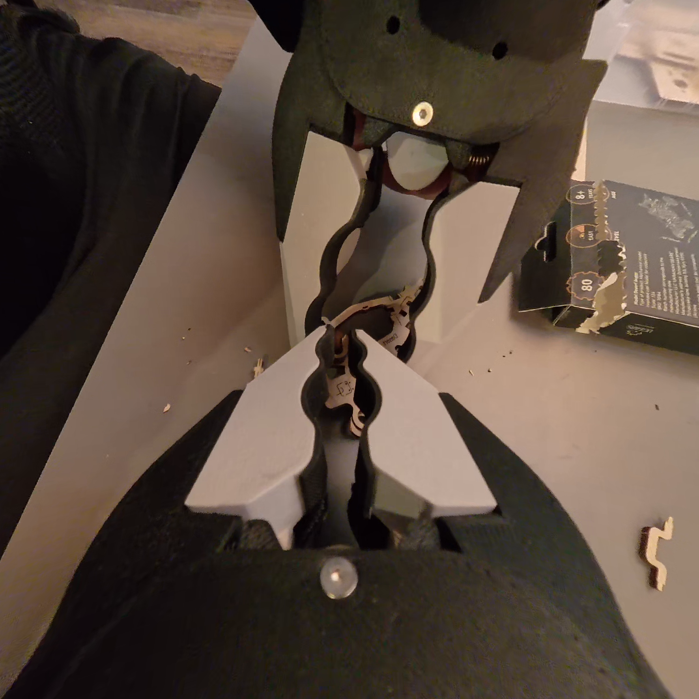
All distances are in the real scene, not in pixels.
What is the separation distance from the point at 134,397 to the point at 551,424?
0.706ft

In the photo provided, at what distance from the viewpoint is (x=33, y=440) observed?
148 mm

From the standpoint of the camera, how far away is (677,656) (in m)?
0.131

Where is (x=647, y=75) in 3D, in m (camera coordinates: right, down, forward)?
(0.266, -0.244, 0.297)

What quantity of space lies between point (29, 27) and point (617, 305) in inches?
17.60

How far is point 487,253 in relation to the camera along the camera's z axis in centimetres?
11.7

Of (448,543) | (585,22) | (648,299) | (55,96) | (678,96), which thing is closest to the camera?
(448,543)

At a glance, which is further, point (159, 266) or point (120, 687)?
point (159, 266)

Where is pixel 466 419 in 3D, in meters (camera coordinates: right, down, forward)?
(0.031, 0.019, 0.085)

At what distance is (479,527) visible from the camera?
0.060 metres

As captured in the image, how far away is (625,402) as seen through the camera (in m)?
0.177

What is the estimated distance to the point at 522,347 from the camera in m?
0.186

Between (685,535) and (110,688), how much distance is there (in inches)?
8.84

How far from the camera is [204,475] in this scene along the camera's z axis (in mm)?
67

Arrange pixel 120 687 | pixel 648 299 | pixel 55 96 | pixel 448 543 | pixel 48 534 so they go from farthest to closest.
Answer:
pixel 55 96 → pixel 648 299 → pixel 48 534 → pixel 448 543 → pixel 120 687

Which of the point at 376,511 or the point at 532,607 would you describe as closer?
the point at 532,607

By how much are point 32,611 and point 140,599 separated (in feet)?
0.450

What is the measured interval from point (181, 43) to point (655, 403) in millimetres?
2158

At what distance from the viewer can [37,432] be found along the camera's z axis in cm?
14.9

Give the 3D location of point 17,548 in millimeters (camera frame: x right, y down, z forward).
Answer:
(-138, 83, 127)

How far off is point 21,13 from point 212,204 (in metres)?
0.225

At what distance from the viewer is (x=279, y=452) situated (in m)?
0.074
